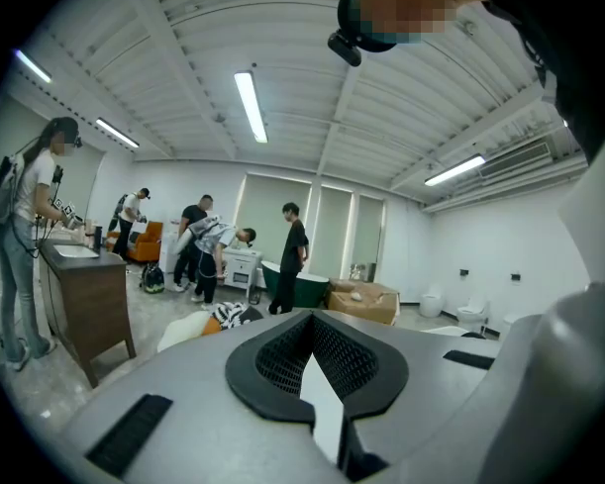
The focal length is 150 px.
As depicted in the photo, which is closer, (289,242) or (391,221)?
(289,242)

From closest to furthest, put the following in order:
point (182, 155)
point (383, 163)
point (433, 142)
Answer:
point (433, 142)
point (383, 163)
point (182, 155)

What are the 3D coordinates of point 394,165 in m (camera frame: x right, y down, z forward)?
(1.707, -1.417, 2.320)

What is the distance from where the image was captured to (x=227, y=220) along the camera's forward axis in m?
2.923

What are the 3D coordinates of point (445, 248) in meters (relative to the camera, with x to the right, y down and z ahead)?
(3.310, 0.184, 2.672)

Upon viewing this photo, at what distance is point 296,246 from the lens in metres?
1.693

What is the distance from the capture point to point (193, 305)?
167.2 centimetres

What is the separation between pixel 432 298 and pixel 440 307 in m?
0.313

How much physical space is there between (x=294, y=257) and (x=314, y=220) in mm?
1517

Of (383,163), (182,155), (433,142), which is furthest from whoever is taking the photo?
(182,155)

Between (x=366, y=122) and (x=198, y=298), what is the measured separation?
10.987 ft

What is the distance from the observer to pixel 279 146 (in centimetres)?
246.0

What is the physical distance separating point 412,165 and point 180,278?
14.671ft

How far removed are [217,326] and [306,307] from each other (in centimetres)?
172.6

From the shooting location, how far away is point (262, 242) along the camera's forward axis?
2988mm

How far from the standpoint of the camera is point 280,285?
176.1 cm

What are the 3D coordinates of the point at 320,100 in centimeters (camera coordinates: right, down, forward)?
(20.2, -170.1, 137.3)

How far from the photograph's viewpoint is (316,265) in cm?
305.0

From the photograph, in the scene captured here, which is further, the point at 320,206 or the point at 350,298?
the point at 320,206

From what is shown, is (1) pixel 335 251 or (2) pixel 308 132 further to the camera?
(1) pixel 335 251

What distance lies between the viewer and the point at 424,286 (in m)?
3.022

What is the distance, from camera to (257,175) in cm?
305.4

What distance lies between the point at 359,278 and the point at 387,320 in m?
1.550
